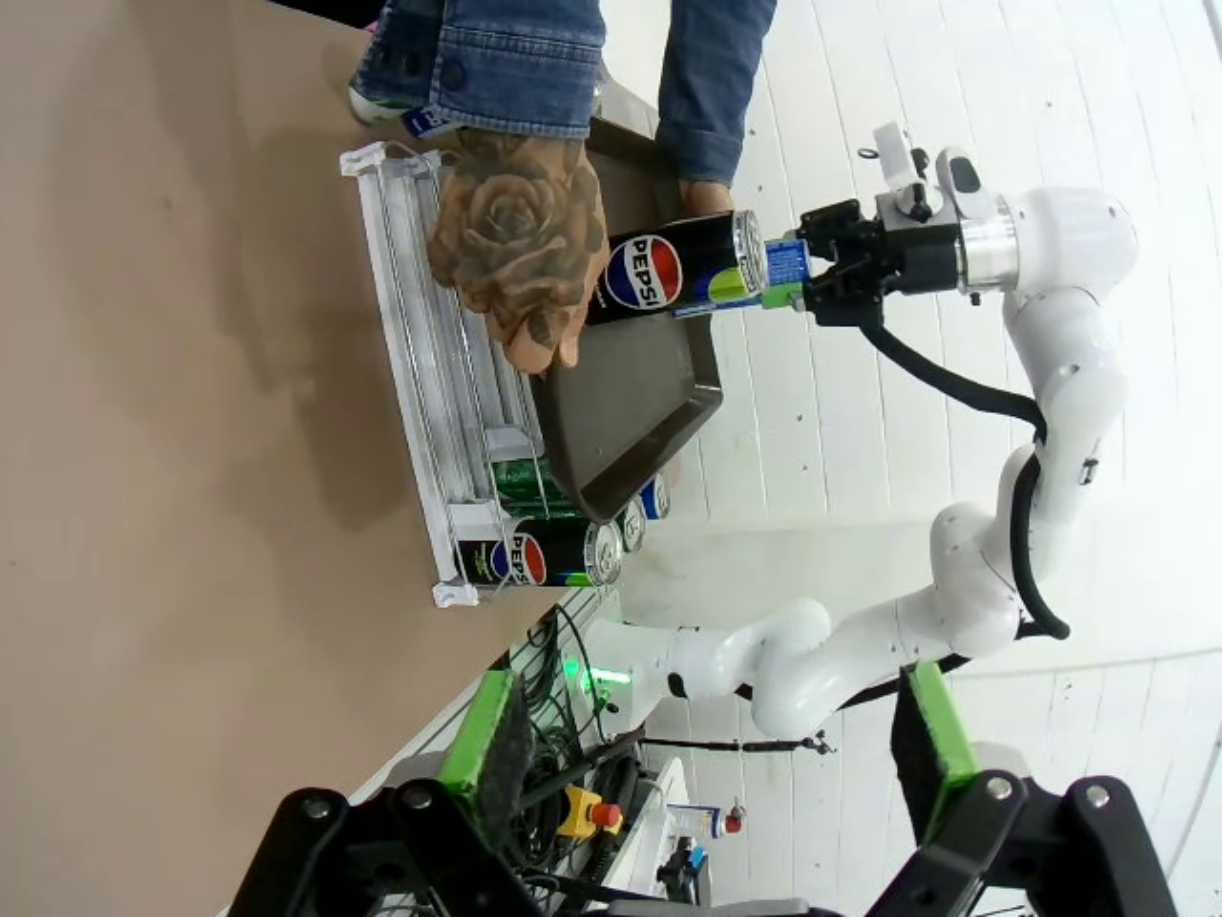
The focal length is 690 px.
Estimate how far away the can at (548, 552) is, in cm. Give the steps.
True span ≈ 13.6 cm
Opposite edges: (459, 552), (621, 552)
Span in pixels = 621 - 459 = 162 px
Distance = focal length × true span / span in pixels = 690 × 13.6 / 162 = 57.9 cm
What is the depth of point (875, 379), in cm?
182.8
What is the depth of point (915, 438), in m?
1.813
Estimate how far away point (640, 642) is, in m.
1.082
